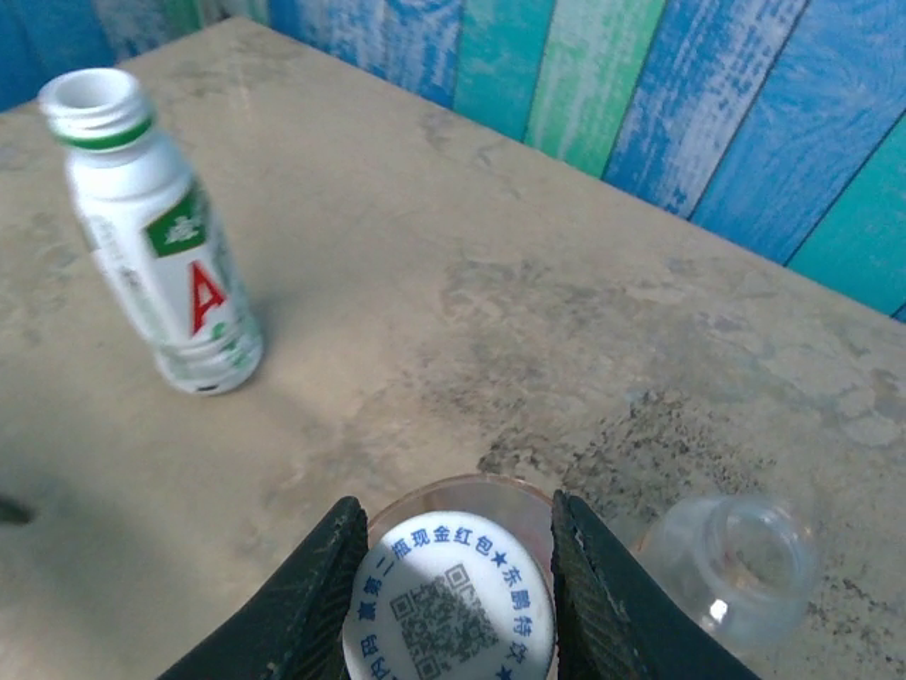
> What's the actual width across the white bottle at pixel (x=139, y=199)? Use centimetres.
6.1
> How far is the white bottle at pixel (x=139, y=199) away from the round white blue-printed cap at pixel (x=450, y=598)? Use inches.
9.7
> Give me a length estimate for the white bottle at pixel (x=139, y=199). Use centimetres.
19.5
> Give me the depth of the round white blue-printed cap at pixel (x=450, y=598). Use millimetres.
76
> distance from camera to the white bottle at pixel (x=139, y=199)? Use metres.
0.251
